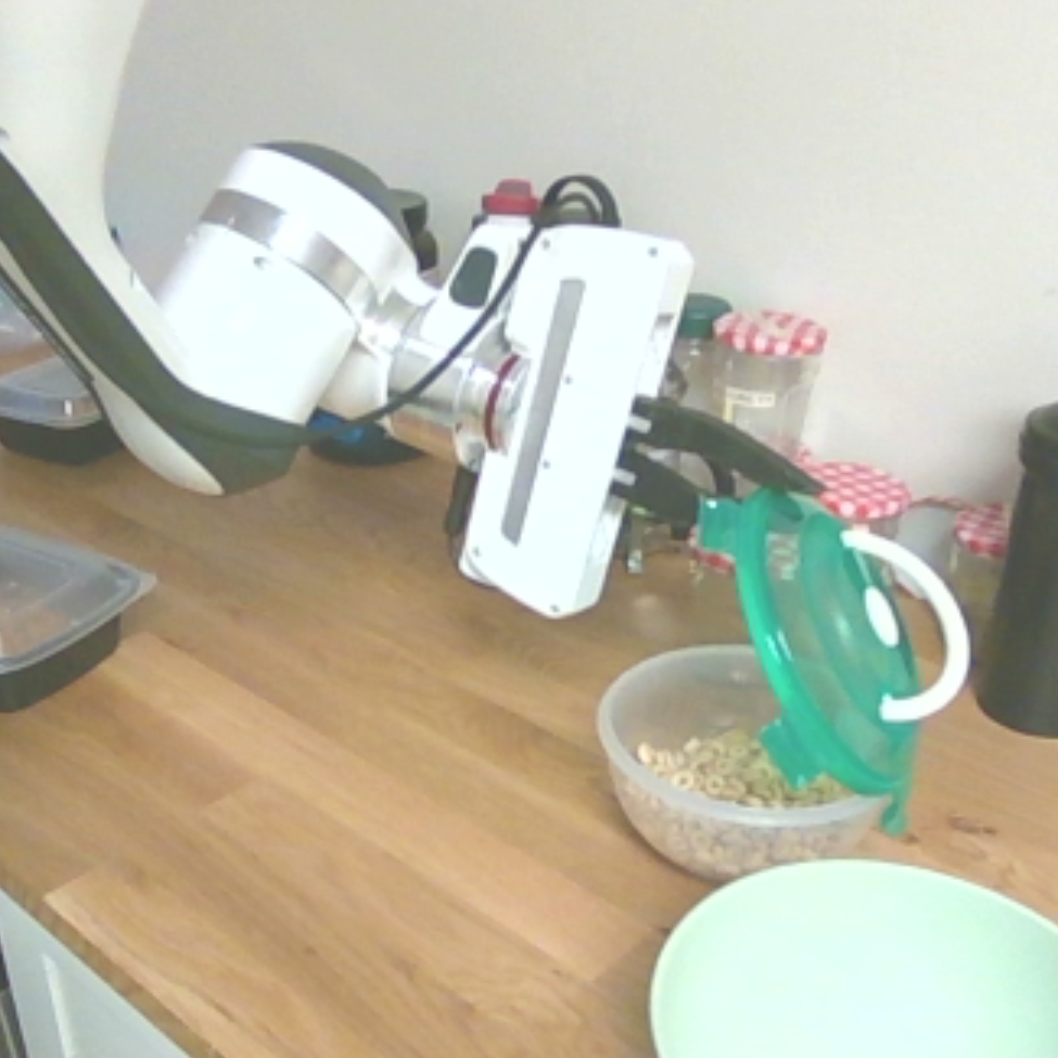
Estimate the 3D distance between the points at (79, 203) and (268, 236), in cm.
13.2
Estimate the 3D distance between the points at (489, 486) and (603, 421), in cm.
7.8
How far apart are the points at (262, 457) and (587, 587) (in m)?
0.19
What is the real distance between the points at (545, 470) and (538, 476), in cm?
0.5
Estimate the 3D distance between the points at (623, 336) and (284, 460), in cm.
17.7
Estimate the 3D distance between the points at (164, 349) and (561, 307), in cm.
20.0
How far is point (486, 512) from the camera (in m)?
0.69
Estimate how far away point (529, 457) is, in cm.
66.8
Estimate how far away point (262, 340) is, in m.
0.60
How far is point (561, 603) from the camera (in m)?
0.68
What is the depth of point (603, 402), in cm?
63.4
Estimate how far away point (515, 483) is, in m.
0.68
